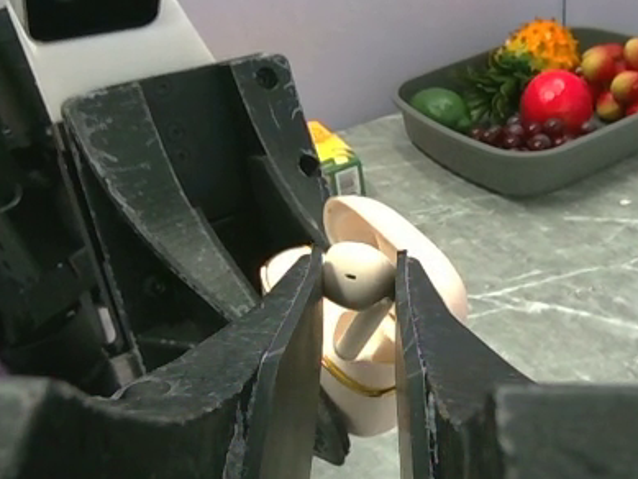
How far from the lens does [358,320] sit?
0.154 m

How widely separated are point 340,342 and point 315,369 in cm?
1.7

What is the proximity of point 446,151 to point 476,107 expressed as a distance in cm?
10.2

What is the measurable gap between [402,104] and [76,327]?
1.380 feet

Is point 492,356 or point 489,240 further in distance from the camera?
point 489,240

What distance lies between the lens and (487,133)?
2.158 feet

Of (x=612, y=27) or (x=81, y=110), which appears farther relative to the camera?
(x=612, y=27)

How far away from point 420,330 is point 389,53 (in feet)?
2.588

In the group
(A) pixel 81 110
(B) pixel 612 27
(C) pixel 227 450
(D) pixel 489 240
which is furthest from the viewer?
(B) pixel 612 27

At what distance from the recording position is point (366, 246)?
146 millimetres

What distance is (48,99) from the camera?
207 mm

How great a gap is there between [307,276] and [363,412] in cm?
4.6

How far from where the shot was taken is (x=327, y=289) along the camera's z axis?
5.66 inches

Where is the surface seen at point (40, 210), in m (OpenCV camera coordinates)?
(-0.131, -0.014, 0.317)

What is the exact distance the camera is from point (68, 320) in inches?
18.15

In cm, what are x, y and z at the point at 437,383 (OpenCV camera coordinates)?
(1.4, 1.7, 7.9)

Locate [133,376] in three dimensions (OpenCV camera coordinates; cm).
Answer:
(-5.8, 4.3, 21.3)

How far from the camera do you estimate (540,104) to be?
679mm

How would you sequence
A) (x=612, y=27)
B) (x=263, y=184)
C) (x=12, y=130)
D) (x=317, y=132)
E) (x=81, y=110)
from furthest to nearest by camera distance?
(x=612, y=27), (x=317, y=132), (x=12, y=130), (x=263, y=184), (x=81, y=110)

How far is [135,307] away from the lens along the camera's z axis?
0.674 ft

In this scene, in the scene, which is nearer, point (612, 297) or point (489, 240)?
point (612, 297)

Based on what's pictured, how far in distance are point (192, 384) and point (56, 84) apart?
15.7 centimetres

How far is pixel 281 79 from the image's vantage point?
21.4cm
